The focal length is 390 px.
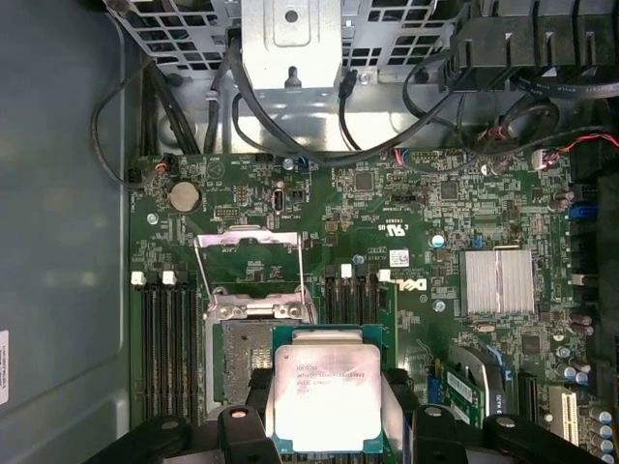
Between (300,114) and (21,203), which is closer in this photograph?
(21,203)

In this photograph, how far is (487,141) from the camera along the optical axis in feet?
0.844

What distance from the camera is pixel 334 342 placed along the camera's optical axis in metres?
0.155

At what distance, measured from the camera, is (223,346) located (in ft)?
0.843

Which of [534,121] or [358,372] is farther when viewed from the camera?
[534,121]

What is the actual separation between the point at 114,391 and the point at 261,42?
0.228 metres

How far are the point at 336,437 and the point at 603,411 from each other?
213mm

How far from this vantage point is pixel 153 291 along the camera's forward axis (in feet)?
0.844

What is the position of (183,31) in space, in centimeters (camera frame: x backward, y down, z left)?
(-22.7, -12.2, 7.4)

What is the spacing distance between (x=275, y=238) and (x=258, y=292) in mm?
39

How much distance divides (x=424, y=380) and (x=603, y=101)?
0.210 m

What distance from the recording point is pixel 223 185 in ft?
0.870

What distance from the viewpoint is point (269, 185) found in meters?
0.265

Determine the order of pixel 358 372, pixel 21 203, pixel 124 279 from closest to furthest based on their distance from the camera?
1. pixel 358 372
2. pixel 21 203
3. pixel 124 279

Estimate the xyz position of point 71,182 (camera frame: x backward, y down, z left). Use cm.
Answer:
(-20.6, -2.9, 12.8)

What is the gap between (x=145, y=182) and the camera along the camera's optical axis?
0.817 ft

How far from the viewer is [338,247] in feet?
0.859

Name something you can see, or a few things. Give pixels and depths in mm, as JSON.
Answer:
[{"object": "cpu", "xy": [324, 396], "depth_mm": 149}, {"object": "board", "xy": [416, 262], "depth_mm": 260}]
